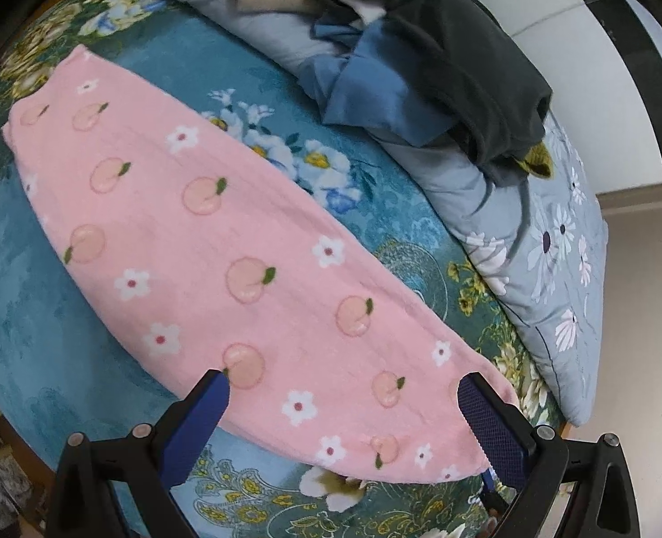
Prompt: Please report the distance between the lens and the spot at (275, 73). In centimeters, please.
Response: Maybe 31.5 cm.

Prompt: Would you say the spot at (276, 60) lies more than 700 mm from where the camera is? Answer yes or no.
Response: No

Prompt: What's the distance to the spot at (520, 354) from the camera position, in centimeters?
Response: 42.6 cm or so.

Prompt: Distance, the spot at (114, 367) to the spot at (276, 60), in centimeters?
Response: Approximately 43.3 cm.

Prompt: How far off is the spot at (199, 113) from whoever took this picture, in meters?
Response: The spot at (199, 113) sits about 0.271 m away.

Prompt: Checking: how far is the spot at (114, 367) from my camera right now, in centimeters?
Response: Around 20.9 cm.

